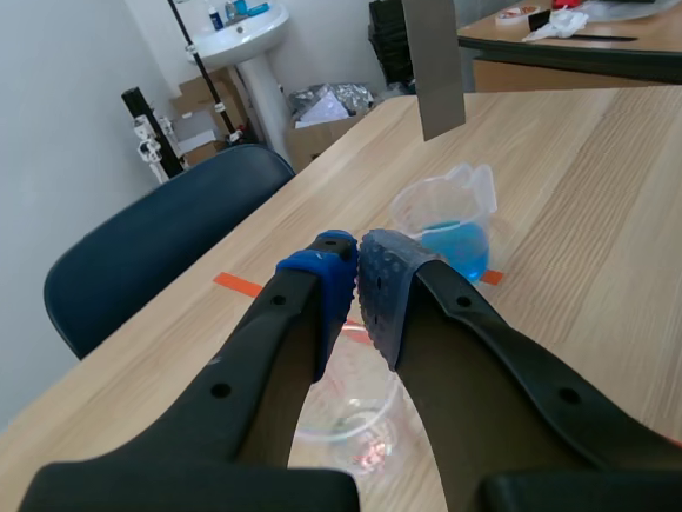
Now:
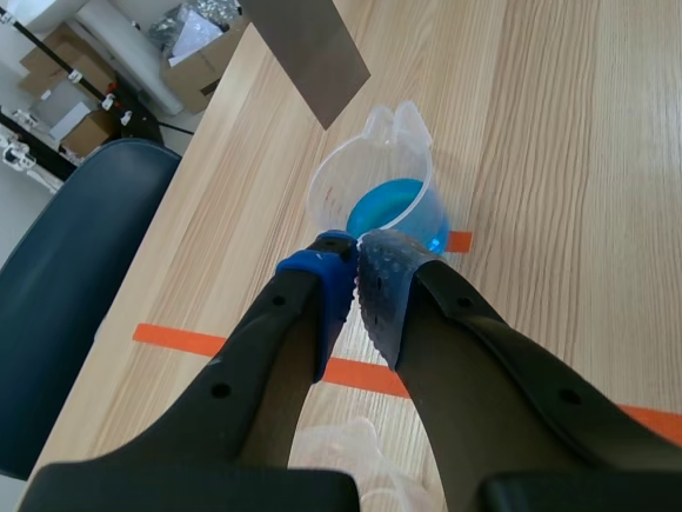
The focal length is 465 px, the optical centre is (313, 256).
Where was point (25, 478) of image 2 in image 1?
[80, 359]
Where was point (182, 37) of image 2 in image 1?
[314, 108]
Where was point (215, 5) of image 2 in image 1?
[351, 94]
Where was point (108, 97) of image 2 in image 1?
[237, 132]
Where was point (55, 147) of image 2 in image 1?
[178, 156]
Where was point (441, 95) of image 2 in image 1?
[515, 183]
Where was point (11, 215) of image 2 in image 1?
[119, 195]
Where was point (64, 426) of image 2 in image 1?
[135, 324]
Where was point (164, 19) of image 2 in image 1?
[305, 90]
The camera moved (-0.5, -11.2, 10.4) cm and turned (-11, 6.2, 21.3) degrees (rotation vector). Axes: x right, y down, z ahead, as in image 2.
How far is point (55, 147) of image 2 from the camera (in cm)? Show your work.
In image 1: (178, 156)
Lens distortion: small
Without the rotation = (178, 156) rotated by (11, -6.2, -21.3) degrees = (66, 126)
Shift in y = 126 - 147 = -21 px
Pixels from centre = 126 - 256 = -130 px
Depth = (focal length * move down - pixels from centre * move ahead) / shift = (465 * (-11.2) - (-130) * 10.4) / (-21) = (-5208 - (-1352)) / (-21) = -3856 / (-21) = 183.6 cm
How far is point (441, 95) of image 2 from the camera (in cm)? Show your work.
In image 1: (515, 183)
Lens distortion: small
Without the rotation = (515, 183) rotated by (11, -6.2, -21.3) degrees = (412, 31)
Shift in y = 31 - 95 = -64 px
Pixels from centre = 31 - 256 = -225 px
Depth = (focal length * move down - pixels from centre * move ahead) / shift = (465 * (-11.2) - (-225) * 10.4) / (-64) = (-5208 - (-2340)) / (-64) = -2868 / (-64) = 44.8 cm
